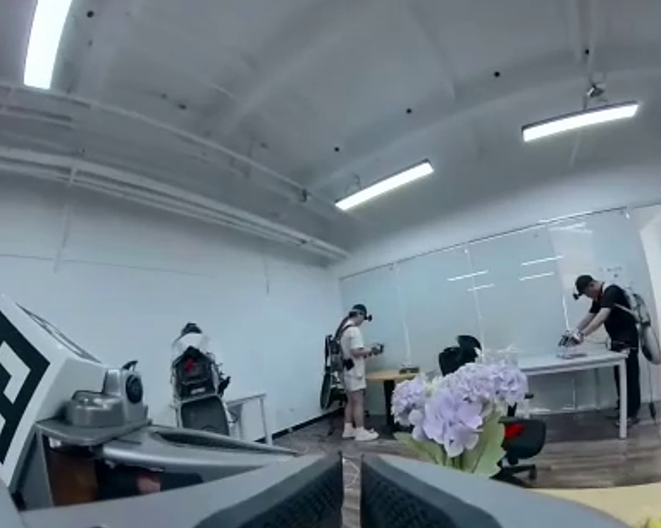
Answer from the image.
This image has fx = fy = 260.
Question: Find out if the point at (331, 215) is farther than 40 ft from the camera
A: Yes
B: No
Answer: B

Question: Which one is closer to the lens, the point at (386, 210) or the point at (470, 460), in this image?
A: the point at (386, 210)
B: the point at (470, 460)
Answer: B

Question: Given 20 ft, is the point at (477, 188) nearer the camera than that?
A: No
B: Yes
Answer: B

